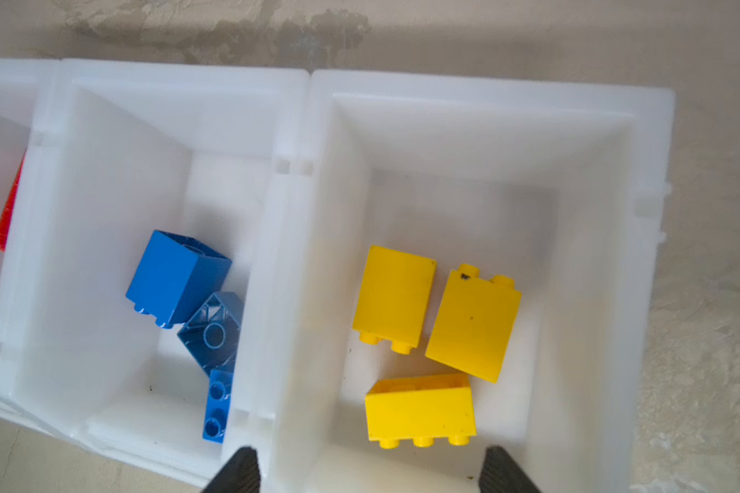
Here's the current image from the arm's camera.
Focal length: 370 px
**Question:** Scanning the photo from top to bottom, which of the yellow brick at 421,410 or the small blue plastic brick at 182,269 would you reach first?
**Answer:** the small blue plastic brick

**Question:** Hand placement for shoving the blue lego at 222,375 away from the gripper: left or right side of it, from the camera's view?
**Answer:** right

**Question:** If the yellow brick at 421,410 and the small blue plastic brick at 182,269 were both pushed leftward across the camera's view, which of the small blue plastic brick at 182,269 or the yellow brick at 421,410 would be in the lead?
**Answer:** the small blue plastic brick

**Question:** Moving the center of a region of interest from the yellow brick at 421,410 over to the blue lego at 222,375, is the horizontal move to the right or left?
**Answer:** left

